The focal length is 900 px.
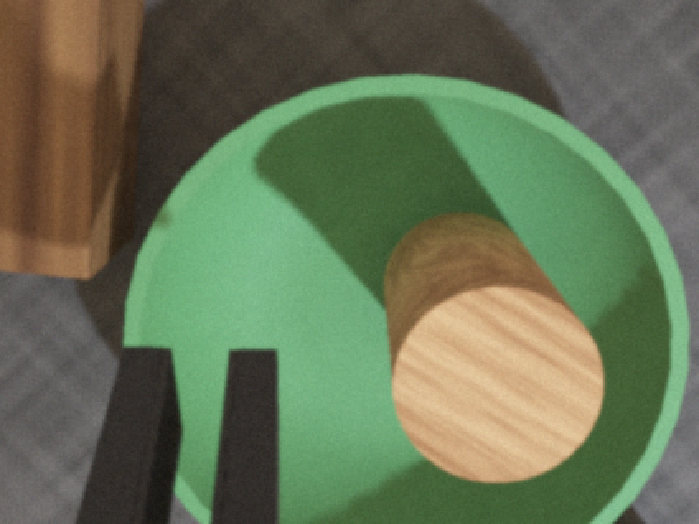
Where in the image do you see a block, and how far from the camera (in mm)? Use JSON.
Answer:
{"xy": [10, 48], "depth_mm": 146}

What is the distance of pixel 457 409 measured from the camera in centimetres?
13.5

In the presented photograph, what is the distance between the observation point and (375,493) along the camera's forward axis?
19.2 centimetres

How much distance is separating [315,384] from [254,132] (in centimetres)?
6.3

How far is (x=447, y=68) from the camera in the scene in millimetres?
179

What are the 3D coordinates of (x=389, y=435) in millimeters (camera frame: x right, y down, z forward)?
(9, 37, 195)

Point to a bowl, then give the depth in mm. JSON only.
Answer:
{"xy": [315, 295], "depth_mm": 187}

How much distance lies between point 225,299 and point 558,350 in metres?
0.075

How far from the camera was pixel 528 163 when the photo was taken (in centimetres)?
16.9

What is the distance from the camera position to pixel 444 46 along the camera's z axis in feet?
0.583

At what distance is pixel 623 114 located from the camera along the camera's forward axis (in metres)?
0.181

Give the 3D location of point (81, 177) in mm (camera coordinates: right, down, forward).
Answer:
(-46, -14, 151)

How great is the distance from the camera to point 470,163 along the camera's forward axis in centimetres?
17.5

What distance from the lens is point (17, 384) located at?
198 millimetres

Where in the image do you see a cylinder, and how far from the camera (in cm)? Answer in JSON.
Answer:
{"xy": [485, 353], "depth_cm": 13.3}

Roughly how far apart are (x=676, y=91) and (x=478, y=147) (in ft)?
0.140
